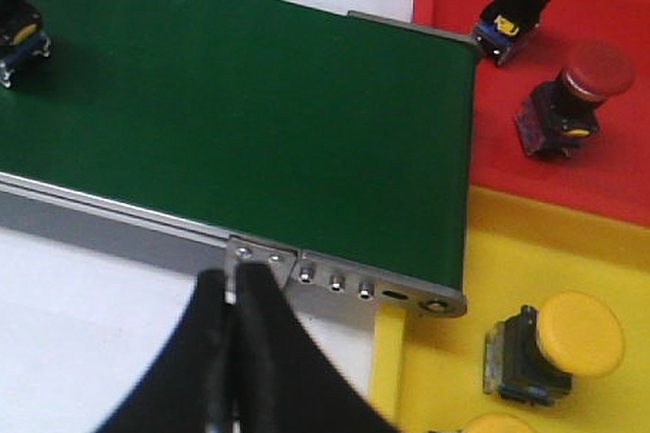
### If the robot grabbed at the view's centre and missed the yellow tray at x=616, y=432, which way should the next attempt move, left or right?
Right

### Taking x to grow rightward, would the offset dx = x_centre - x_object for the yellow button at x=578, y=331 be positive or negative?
Negative

